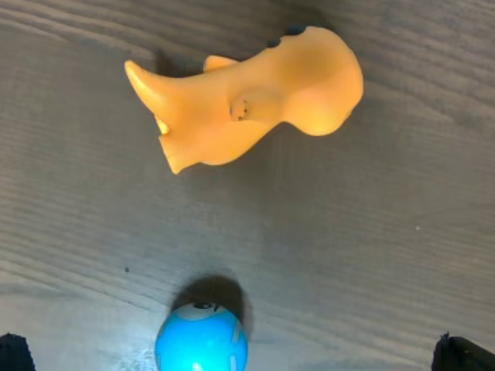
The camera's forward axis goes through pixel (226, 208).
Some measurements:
Input: Please determine the vector pointing from the gripper's fingertips to the yellow toy, with components in inches along the camera axes (x right, y down, z forward).
Output: [-0.2, -3.6, 6.3]
Input: Quick one: the blue ball relative to the gripper fingertips, in inches, axes x right, y down, z forward?
Output: [-0.5, 1.7, 6.2]
